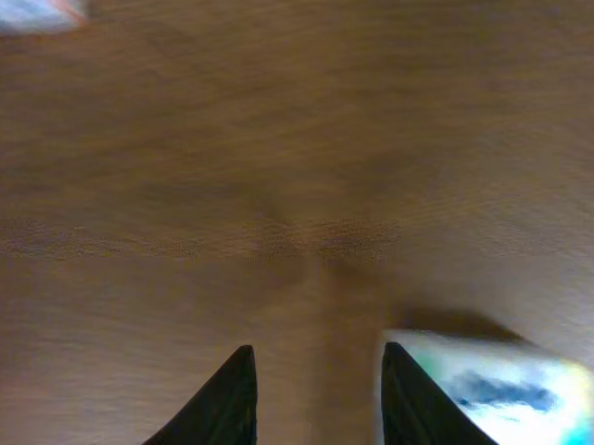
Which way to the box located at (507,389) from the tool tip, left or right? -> Right, as far as I can tell.
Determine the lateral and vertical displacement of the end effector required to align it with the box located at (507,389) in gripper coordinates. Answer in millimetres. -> It's 62 millimetres right and 34 millimetres down in the gripper's frame.
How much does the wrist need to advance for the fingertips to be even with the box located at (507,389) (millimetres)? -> I'd say 23 millimetres.
